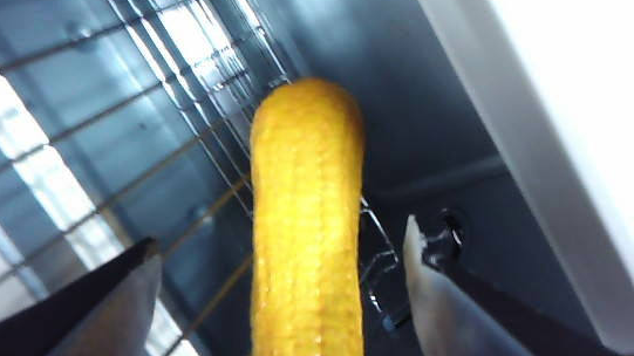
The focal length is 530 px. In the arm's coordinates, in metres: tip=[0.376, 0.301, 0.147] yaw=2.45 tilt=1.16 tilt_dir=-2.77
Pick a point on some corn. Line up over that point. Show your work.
Corn: at (307, 245)
Spot straight below the gripper: (286, 251)
Gap right in the picture ≈ 0.007 m
Gap up in the picture ≈ 0.004 m
Picture right, in the arm's axes = (cos(yaw), sin(yaw)) = (cos(2.45), sin(2.45)) = (-0.770, 0.638)
Picture up, in the arm's axes = (-sin(yaw), cos(yaw)) = (-0.638, -0.770)
Move = gap right × picture right + gap up × picture up = 0.007 × (-0.770, 0.638) + 0.004 × (-0.638, -0.770) = (-0.008, 0.001) m
Goal = tip + move = (0.376, 0.301) + (-0.008, 0.001) = (0.368, 0.302) m
Distance to move = √((-0.008)² + 0.001²) = 0.008 m
Lined up before the move (within 0.02 m)? 0.008 < 0.02, so yes
